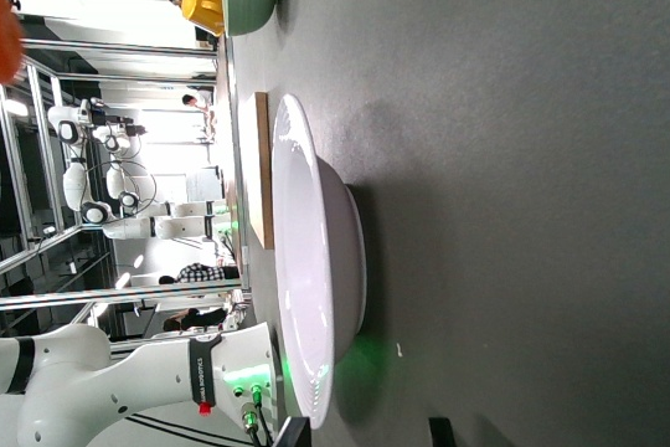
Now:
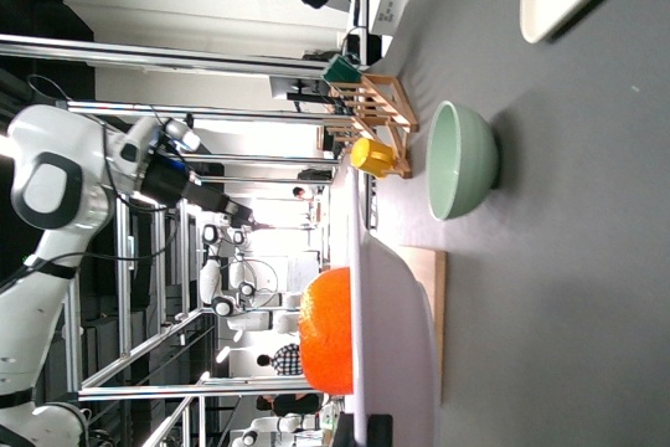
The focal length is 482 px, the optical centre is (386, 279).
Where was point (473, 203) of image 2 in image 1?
[258, 17]
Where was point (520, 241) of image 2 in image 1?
[293, 45]
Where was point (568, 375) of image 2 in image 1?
hidden
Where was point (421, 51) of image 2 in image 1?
out of view
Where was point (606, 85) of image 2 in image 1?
out of view
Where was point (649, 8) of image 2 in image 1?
out of view
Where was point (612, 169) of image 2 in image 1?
out of view
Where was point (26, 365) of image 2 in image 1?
out of view
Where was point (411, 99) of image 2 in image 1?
out of view
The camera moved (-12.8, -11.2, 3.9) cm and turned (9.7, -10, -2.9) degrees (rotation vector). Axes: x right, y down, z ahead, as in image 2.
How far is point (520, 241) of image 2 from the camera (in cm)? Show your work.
Match in image 1: (293, 45)
Lens distortion: small
Without the rotation = (293, 45) rotated by (-9.7, 10, 2.9) degrees = (391, 140)
Shift in x = 391 − 520 = -129 px
Pixels from centre = 391 − 386 = 5 px
Depth = (focal length × move right − pixels from centre × move ahead) ÷ shift = (482 × (-12.8) − 5 × 3.9) ÷ (-129) = (-6169.6 − 19.5) ÷ (-129) = -6189.1 ÷ (-129) = 48.0 cm
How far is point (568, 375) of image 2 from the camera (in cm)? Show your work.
Match in image 1: hidden, so can't triangulate
Depth ≈ 38.0 cm
